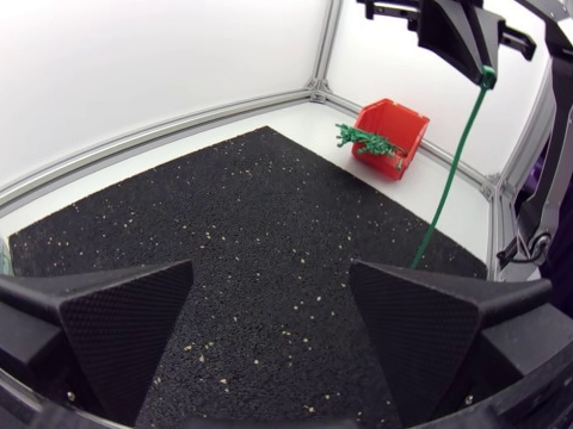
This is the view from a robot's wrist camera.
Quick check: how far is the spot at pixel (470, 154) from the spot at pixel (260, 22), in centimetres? 71.3 centimetres
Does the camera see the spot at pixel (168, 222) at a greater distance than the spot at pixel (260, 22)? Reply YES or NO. NO
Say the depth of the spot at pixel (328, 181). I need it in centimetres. 50.8 centimetres
